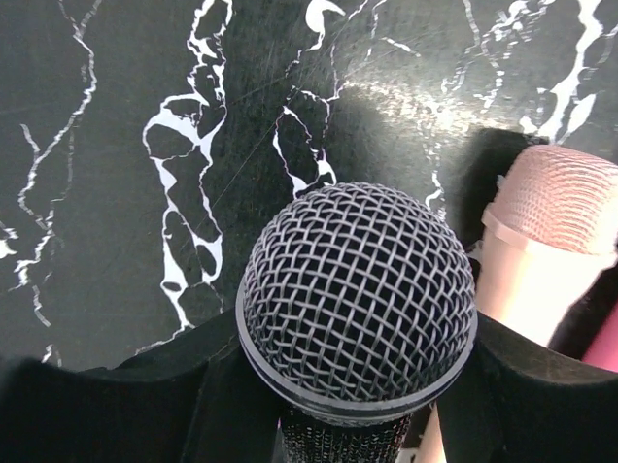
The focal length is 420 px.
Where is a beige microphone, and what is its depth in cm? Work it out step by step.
Pixel: (556, 211)
Edge pixels: (490, 204), (603, 270)
Span in pixels = sqrt((603 - 490)^2 + (270 - 204)^2) = 131 px
Physical span: about 4.6 cm
Distance from the camera = focal length * physical span / span in pixels = 420 * 4.6 / 131 = 14.7 cm
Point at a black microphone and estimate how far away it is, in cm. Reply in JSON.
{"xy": [356, 314], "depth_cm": 7.4}
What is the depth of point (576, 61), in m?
0.165
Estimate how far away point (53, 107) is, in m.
0.149
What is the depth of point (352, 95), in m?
0.160
